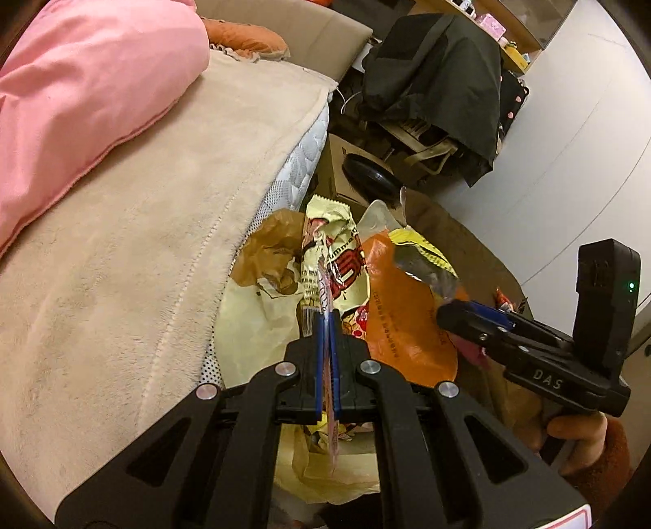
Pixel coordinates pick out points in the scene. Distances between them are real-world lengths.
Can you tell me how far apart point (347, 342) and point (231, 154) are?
212 millimetres

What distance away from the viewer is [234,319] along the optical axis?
0.440ft

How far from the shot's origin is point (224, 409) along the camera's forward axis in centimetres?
6.3

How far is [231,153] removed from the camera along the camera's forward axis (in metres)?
0.22

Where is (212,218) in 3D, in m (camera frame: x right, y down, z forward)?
(-0.078, -0.029, 0.164)

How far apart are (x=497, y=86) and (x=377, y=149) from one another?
785 mm

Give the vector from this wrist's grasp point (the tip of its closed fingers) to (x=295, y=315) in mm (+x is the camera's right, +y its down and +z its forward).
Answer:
(-16, -2, 14)

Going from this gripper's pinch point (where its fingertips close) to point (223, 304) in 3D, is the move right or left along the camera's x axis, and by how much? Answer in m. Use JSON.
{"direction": "left", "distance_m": 0.058}

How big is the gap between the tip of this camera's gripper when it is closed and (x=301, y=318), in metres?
0.02

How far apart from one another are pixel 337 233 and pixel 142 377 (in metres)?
0.15

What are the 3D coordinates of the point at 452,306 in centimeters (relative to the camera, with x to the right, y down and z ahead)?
(8.8, 3.1, 15.1)

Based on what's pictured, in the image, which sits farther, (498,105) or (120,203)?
(498,105)

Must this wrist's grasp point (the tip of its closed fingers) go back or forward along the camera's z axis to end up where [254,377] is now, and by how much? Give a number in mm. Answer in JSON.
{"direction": "back", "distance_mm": 57}

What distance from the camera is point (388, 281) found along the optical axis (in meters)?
0.16

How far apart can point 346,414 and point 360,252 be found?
118 millimetres

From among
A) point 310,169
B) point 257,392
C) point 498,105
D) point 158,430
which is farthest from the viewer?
point 498,105

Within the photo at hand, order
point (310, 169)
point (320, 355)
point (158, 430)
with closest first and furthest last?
point (158, 430)
point (320, 355)
point (310, 169)

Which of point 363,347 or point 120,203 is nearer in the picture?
point 363,347

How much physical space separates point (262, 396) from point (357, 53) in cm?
123.4

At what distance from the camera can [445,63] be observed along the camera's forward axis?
618mm

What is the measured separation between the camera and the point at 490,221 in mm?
1037

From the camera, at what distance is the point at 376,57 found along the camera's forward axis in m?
0.74

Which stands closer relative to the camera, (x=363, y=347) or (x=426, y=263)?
(x=363, y=347)

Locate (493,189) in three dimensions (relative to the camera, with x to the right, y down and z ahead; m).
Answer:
(0.912, -0.375, 1.069)

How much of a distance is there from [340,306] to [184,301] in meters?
0.09

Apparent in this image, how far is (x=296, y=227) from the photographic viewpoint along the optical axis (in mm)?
193

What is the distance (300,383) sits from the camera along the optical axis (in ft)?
0.25
